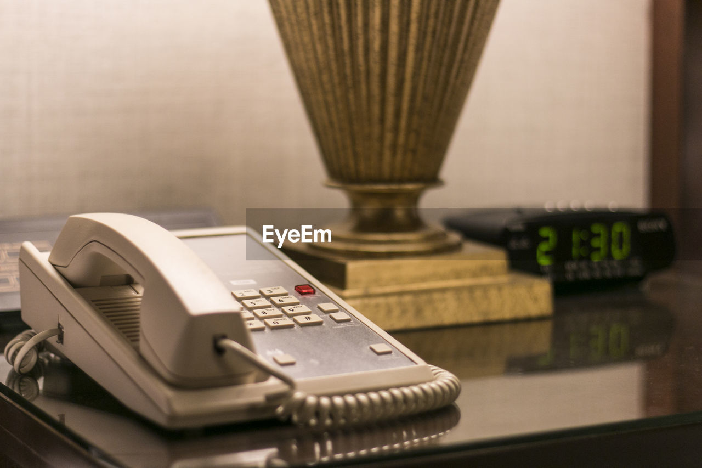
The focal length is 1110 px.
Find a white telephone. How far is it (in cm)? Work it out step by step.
Position in the image: (208, 332)
Edge pixels: (22, 276), (454, 395)
Span in pixels = sqrt((454 - 22)^2 + (395 - 276)^2) = 448 px
Physical span: about 23.7 cm
Depth = focal length * physical span / span in pixels = 1110 * 23.7 / 448 = 58.7 cm
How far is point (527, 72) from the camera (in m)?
1.068
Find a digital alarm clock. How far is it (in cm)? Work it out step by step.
Position in the image: (576, 242)
Edge pixels: (447, 225), (674, 249)
Span in pixels = sqrt((674 - 447)^2 + (249 - 225)^2) = 228 px
Physical span: about 18.4 cm
Depth = focal length * physical span / span in pixels = 1110 * 18.4 / 228 = 89.6 cm
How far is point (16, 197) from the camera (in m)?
0.893
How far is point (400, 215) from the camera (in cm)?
81.1
